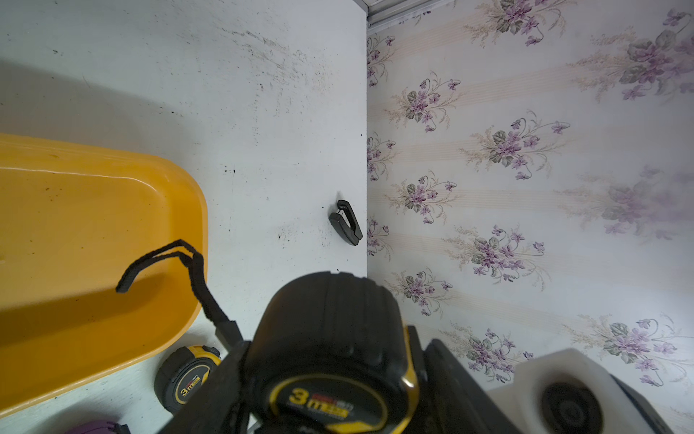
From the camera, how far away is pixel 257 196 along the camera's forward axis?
14.25 inches

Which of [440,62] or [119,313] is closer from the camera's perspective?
[119,313]

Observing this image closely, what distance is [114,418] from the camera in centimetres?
24.7

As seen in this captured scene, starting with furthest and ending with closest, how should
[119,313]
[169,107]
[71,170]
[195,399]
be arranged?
1. [169,107]
2. [119,313]
3. [71,170]
4. [195,399]

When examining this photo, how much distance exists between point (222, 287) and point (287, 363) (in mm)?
310

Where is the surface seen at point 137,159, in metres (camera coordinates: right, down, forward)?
(-0.167, -0.042, 0.198)

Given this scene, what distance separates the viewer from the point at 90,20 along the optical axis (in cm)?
21.3

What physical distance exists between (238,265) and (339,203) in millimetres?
236

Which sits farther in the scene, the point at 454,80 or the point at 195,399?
the point at 454,80

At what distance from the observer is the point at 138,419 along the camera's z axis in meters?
0.26

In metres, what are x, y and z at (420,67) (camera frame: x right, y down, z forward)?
(0.185, -0.330, 0.582)

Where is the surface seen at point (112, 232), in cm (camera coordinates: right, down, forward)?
(-22.1, 1.6, 23.3)

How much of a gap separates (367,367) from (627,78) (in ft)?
2.03

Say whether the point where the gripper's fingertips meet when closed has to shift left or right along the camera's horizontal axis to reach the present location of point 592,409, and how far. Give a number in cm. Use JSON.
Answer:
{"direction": "right", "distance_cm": 10.4}

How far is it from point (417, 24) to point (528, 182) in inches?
16.46

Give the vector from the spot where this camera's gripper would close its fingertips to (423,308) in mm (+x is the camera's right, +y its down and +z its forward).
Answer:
(218, 189, 565)

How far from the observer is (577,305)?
1.548 feet

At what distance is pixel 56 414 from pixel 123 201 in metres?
0.18

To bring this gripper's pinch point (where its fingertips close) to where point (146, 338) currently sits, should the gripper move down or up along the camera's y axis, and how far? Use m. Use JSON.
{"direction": "down", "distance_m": 0.059}

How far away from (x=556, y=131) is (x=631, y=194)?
151 millimetres

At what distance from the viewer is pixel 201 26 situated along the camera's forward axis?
0.28 metres

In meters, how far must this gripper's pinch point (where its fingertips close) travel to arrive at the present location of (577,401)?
0.10

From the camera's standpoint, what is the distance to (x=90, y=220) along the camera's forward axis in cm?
22.1

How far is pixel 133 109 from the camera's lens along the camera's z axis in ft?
0.79

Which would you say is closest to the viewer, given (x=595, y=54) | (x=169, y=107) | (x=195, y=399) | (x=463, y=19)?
(x=195, y=399)

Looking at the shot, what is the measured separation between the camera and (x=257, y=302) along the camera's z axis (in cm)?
37.7

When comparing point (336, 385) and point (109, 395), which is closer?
point (336, 385)
